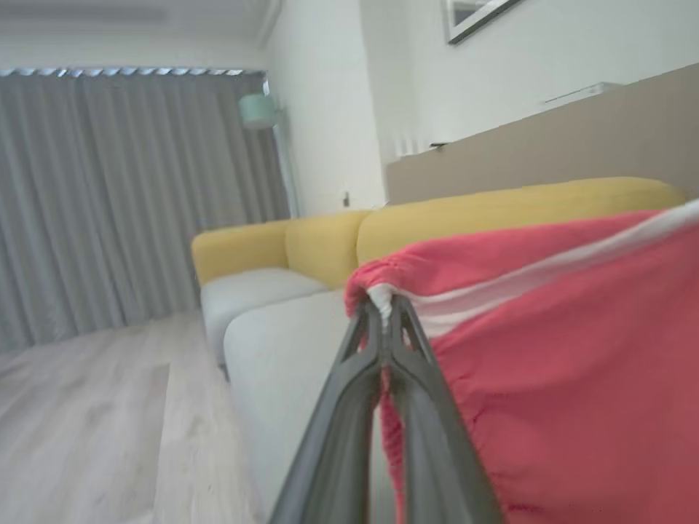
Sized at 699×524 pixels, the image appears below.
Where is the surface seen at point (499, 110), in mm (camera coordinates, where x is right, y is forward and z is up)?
(613, 1429, 624)

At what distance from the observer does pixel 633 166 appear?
0.79 m

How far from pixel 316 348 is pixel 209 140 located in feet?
9.72

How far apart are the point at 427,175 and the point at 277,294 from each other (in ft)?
2.79

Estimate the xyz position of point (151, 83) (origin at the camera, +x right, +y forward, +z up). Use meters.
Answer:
(-1.620, 3.083, 1.467)

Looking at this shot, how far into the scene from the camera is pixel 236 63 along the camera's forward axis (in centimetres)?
330.5

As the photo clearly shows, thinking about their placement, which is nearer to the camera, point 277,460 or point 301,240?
point 277,460

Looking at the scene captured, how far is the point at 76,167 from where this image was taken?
9.516 ft

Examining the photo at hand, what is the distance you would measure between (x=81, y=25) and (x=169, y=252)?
181.8 cm

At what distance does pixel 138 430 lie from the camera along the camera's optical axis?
1.33 m

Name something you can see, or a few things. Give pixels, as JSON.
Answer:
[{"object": "garment", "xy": [609, 378]}]

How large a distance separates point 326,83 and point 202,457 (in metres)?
2.09

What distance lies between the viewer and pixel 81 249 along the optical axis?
293.2 centimetres

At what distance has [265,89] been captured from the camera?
345.3 centimetres

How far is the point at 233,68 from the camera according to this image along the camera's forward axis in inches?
130.24

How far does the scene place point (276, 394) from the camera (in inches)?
27.88

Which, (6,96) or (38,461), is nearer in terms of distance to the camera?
(38,461)

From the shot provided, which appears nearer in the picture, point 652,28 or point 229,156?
point 652,28
